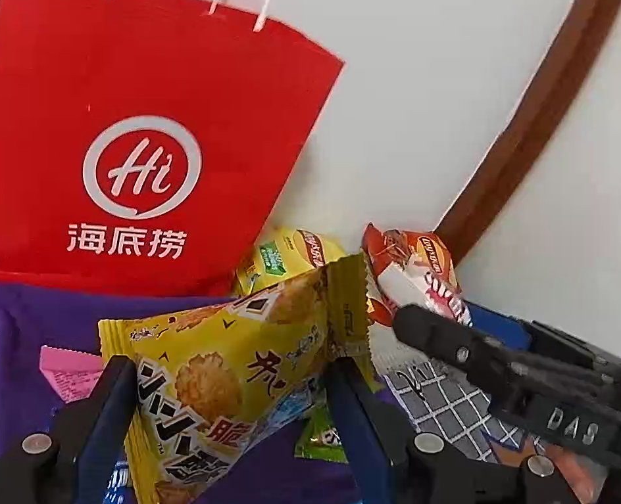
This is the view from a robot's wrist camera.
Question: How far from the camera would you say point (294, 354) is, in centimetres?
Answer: 8.8

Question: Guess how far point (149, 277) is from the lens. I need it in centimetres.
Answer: 32.3

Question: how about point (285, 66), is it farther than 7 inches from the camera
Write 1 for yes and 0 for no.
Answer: 1

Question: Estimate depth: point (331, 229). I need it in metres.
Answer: 0.585

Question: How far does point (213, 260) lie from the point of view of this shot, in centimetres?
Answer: 34.4

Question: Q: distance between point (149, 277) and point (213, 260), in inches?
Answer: 2.3

